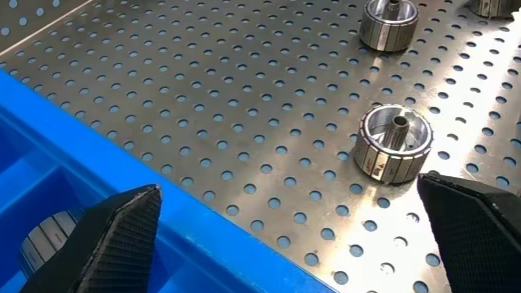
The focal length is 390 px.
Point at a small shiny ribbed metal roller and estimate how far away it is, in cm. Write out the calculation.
Location: (389, 16)
Edges: (362, 18), (414, 29)
Size in the image = √((414 - 362)² + (29 - 18)²) = 53 px
Physical size ≈ 3.8 cm
Distance = focal length · physical size / size in the image = 390 · 3.8 / 53 = 28.0 cm
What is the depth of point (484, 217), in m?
0.08
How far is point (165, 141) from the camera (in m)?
0.25
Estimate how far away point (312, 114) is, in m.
0.26
